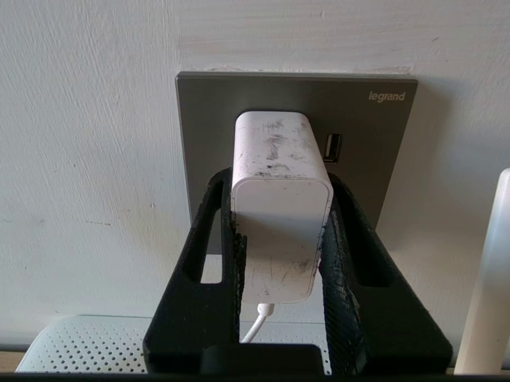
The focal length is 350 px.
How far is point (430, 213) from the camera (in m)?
0.167
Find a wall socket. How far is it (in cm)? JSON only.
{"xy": [362, 133], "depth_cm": 12.9}
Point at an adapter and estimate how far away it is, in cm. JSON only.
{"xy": [280, 207], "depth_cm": 9.9}
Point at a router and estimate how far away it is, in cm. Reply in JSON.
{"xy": [86, 345], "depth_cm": 21.3}
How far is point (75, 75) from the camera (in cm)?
13.7
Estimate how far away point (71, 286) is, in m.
0.212
